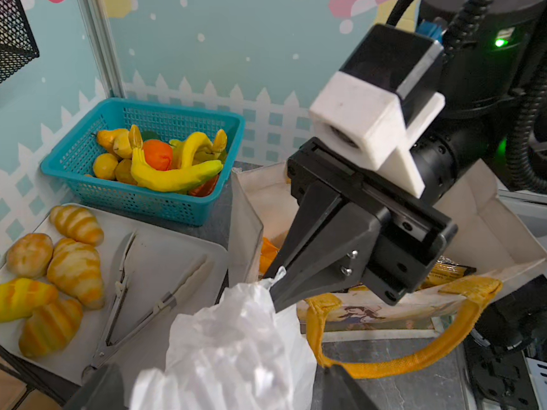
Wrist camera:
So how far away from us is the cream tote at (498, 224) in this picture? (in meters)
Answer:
0.394 m
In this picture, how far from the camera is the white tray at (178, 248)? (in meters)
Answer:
0.563 m
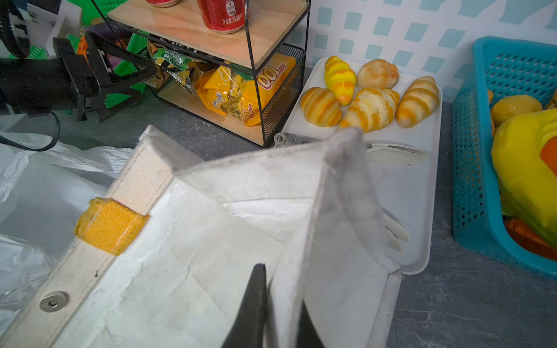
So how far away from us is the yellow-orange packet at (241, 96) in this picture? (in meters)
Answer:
0.341 m
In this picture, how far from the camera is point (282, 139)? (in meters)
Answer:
0.352 m
